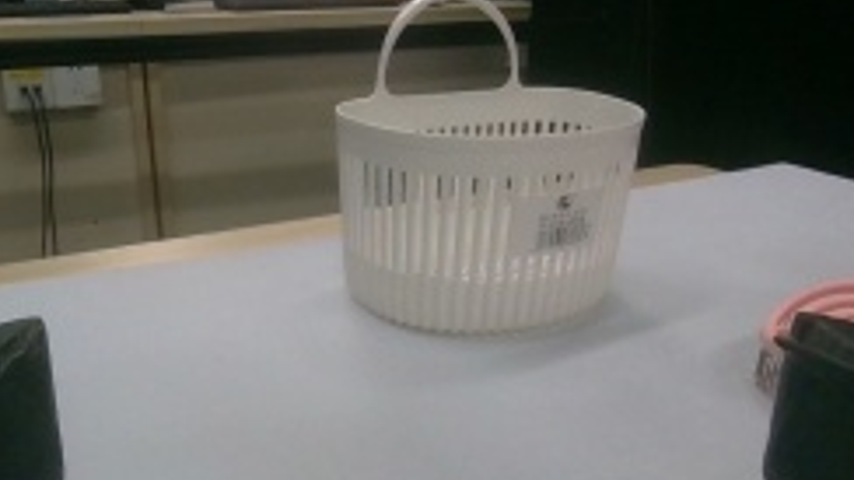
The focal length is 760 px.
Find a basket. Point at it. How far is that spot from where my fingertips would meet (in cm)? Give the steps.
Where the fingertips would meet: pixel (401, 348), depth ≈ 11.4 cm
Basket: pixel (481, 169), depth ≈ 34.0 cm
Ahead = object depth - fingertip depth = 34.0 - 11.4 = 22.6 cm
Right of the fingertips ≈ 5.5 cm
Down from the fingertips ≈ -6.5 cm
Distance = sqrt(ahead^2 + right^2 + down^2) = sqrt(22.6^2 + 5.5^2 + (-6.5)^2) = 24.2 cm
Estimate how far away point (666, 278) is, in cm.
44.5
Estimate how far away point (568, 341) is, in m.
0.38
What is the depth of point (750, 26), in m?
1.05
